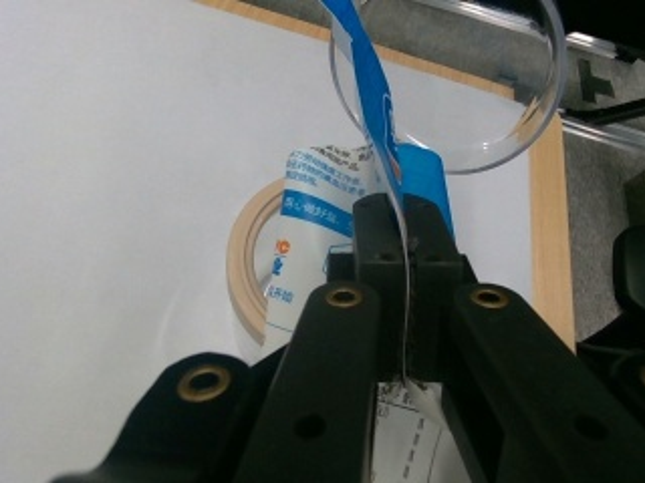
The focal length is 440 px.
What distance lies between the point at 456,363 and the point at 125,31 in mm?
336

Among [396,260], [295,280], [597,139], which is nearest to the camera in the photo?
[396,260]

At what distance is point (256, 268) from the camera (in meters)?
0.164

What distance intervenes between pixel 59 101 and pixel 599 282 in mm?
1219

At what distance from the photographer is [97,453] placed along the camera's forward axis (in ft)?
0.696

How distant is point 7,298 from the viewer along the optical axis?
23.5 cm

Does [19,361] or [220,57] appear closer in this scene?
[19,361]

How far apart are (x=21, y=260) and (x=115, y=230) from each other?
47 millimetres

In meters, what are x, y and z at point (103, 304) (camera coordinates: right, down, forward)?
(-0.114, 0.033, 0.240)

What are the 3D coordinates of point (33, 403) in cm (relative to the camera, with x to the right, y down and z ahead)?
(-13.5, 7.6, 21.7)

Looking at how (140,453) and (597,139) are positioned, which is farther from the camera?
(597,139)

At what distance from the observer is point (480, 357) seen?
0.209 feet

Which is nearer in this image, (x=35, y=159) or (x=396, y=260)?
(x=396, y=260)

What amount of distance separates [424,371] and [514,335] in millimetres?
28

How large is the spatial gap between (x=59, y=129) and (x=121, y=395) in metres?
0.165

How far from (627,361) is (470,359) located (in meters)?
0.022

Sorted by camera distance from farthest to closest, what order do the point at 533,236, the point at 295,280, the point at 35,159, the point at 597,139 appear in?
the point at 597,139
the point at 533,236
the point at 35,159
the point at 295,280

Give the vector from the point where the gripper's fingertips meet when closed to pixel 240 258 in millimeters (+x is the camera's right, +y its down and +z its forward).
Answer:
(-44, 11, 56)

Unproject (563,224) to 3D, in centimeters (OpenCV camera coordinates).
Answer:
(18.4, -1.3, 31.8)

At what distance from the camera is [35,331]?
230 mm

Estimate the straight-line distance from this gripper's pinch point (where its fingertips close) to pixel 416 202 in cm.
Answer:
1.8

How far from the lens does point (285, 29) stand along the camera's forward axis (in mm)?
345

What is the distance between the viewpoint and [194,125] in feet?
0.966

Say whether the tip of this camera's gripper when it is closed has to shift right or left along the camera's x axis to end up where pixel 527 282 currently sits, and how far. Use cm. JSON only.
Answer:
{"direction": "right", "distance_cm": 12.5}

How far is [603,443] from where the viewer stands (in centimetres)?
4.6

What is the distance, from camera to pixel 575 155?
4.154 feet

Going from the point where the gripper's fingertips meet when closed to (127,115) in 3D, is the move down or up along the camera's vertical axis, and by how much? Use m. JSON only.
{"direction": "up", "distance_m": 0.076}
